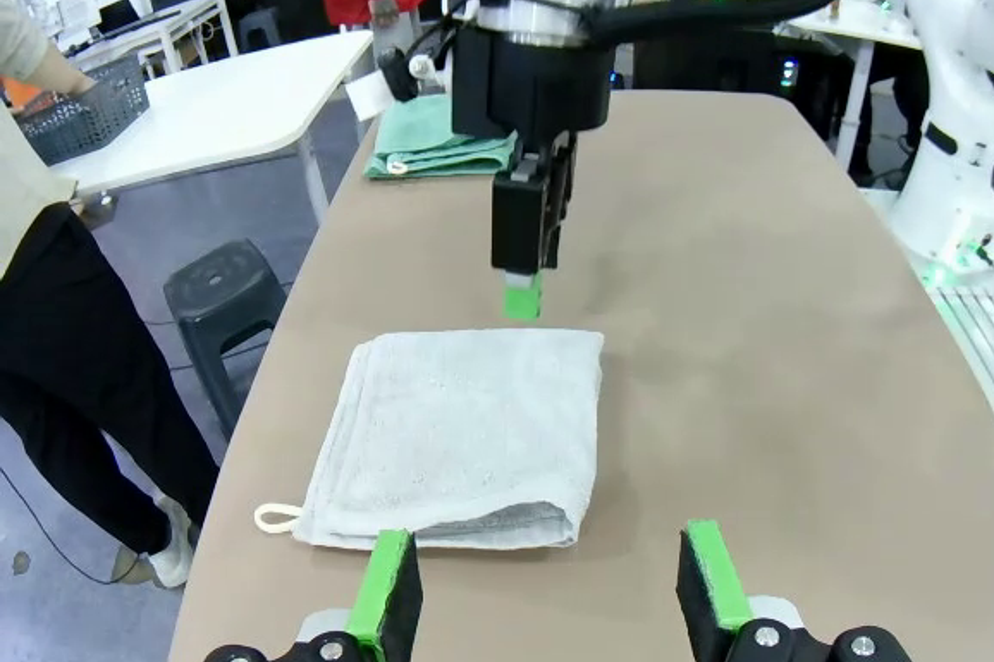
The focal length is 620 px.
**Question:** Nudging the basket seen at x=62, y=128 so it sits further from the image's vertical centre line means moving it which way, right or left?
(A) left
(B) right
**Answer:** (A)

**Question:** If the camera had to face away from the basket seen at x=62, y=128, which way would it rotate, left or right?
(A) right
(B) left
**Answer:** (A)

